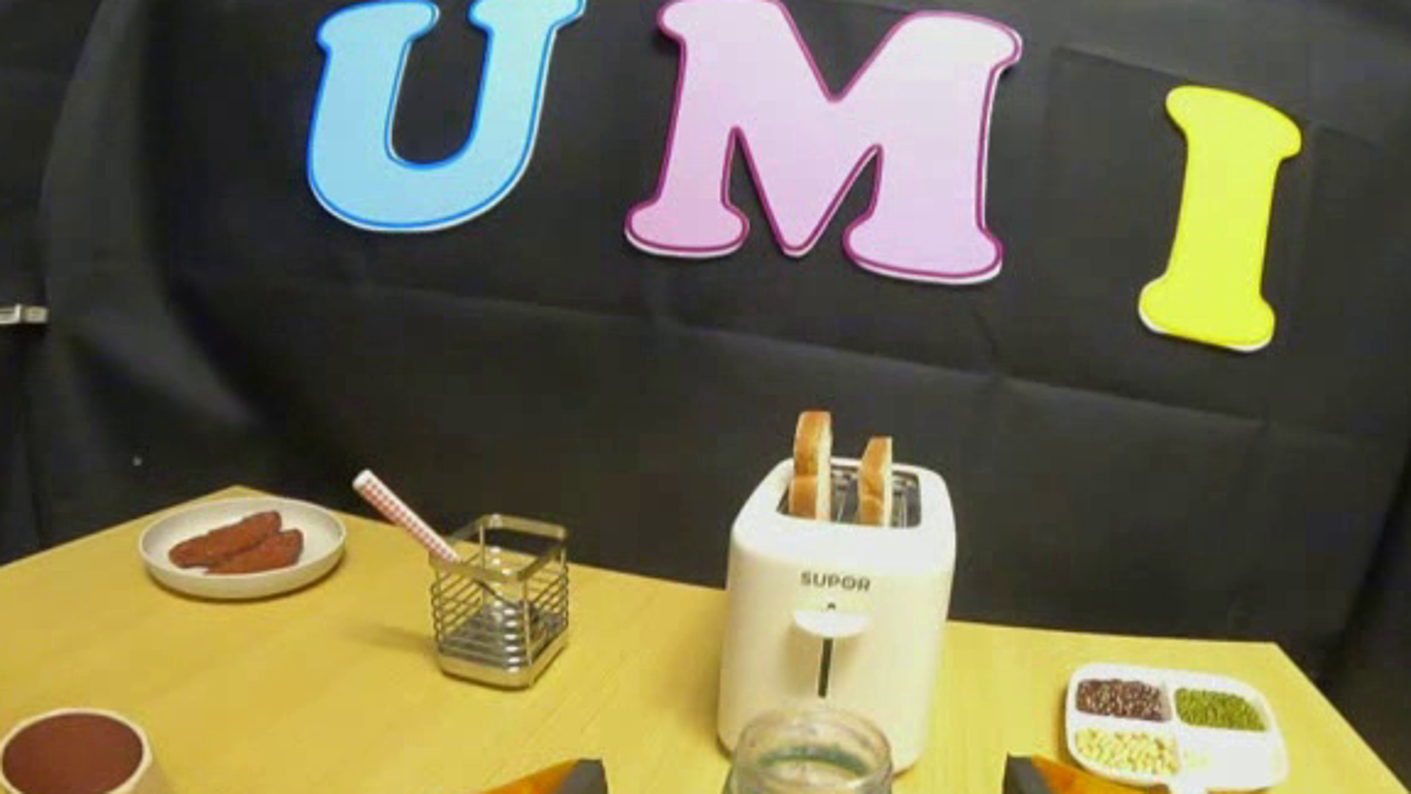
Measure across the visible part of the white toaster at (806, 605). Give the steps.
Actual size ≈ 11.5 cm
Opposite edges: (726, 595), (944, 623)
Size in pixels = sqrt((944 - 726)^2 + (623 - 595)^2) = 220 px
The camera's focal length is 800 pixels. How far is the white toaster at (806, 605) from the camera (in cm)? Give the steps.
Depth = focal length * actual size / size in pixels = 800 * 11.5 / 220 = 41.8 cm
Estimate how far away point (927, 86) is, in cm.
67.3
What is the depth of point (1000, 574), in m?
0.769
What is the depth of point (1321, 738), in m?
0.479
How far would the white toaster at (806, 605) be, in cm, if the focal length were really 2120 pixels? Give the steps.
Depth = focal length * actual size / size in pixels = 2120 * 11.5 / 220 = 110.8 cm
